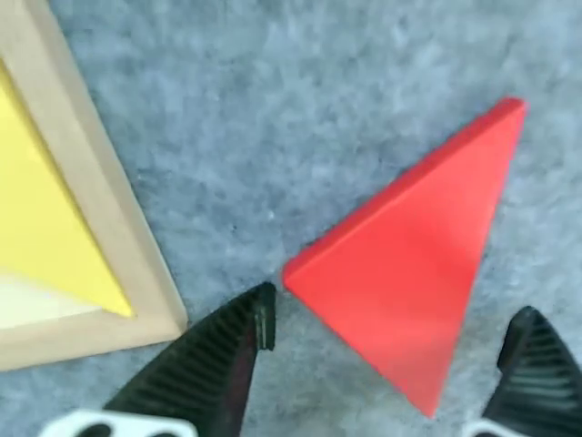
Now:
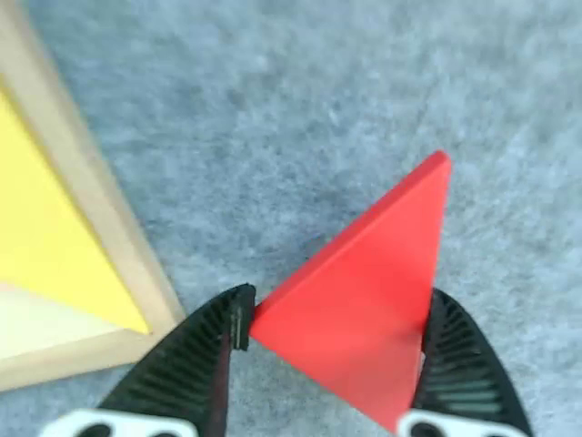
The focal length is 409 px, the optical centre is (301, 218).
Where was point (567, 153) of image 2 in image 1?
out of view
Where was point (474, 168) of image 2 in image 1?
[566, 120]
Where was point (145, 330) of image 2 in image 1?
[128, 313]
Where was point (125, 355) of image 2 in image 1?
[103, 341]
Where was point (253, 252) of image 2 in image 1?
[272, 216]
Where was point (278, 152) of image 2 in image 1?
[318, 84]
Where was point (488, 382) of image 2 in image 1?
on the gripper
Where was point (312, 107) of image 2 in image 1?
[370, 21]
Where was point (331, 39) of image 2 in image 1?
out of view
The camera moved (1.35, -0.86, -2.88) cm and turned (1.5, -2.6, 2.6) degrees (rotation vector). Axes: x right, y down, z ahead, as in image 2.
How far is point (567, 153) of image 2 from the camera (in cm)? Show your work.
Match in image 1: out of view, so can't triangulate
Estimated depth: about 11.9 cm
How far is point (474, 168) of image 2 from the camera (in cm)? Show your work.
Match in image 1: (566, 120)
Lens distortion: small
Corrected for the turn = (566, 120) rotated by (-1.5, 2.6, -2.6) degrees = (587, 116)
Parallax in x = 587 - 474 = 113 px
Pixels from centre = 587 - 301 = 286 px
Depth = (focal length * move right - pixels from centre * move ahead) / parallax = (409 * 1.35 - 286 * (-2.88)) / 113 = (552.15 - (-823.68)) / 113 = 1375.83 / 113 = 12.2 cm
